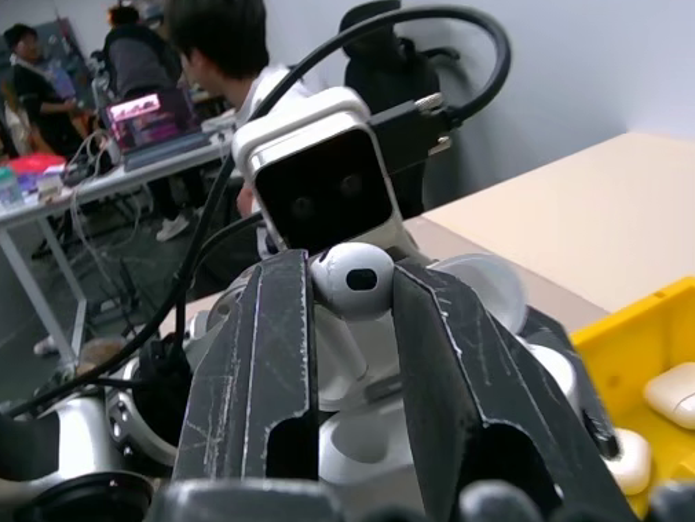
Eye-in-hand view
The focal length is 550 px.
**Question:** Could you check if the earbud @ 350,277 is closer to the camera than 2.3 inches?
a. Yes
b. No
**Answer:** b

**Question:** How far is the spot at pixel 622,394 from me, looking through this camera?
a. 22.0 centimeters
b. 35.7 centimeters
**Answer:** b

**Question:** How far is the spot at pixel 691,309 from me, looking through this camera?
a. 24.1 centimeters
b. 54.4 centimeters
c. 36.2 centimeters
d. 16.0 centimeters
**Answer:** c

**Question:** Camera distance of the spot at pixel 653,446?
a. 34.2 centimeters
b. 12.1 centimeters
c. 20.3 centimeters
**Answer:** a

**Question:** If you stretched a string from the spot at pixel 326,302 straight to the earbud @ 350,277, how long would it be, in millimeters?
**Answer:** 6 millimeters

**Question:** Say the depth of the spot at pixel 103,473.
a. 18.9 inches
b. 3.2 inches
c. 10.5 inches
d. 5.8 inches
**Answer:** c

